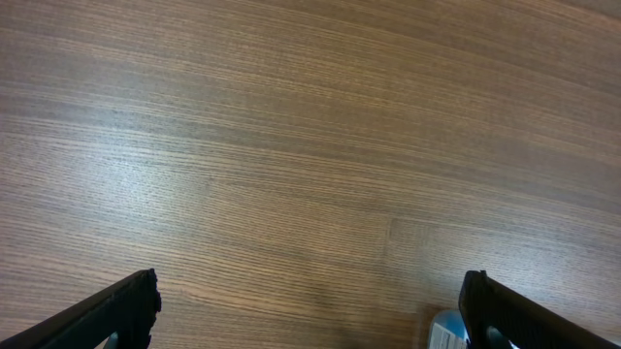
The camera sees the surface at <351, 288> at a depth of 27 centimeters.
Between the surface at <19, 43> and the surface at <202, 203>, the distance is 20 centimeters.
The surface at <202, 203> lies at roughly 26 centimeters from the camera.
